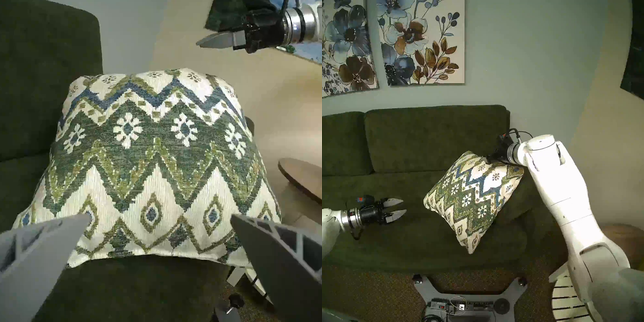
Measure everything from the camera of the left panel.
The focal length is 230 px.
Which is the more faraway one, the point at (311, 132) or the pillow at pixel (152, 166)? point at (311, 132)
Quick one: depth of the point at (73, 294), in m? 0.28
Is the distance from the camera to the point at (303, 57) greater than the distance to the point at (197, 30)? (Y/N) N
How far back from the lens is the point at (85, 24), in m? 0.69
